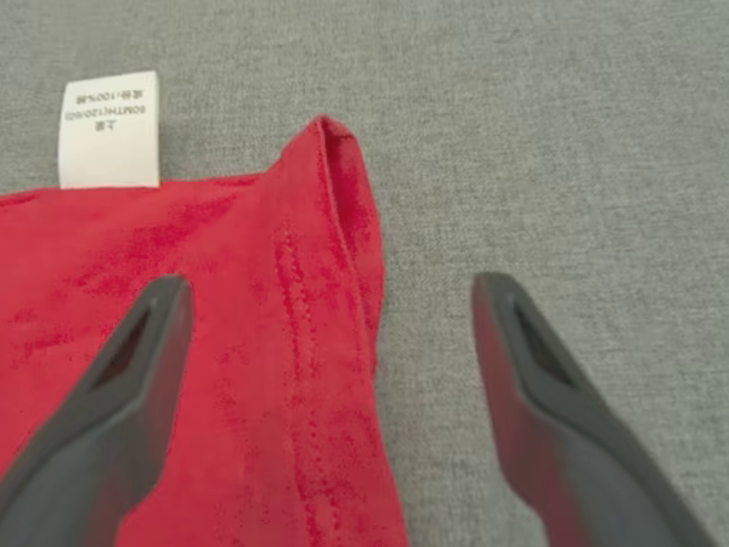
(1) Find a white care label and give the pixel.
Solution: (109, 129)
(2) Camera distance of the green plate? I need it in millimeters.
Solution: I can't see the green plate here.
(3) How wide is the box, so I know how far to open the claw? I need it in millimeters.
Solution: The camera can't see the box from here.
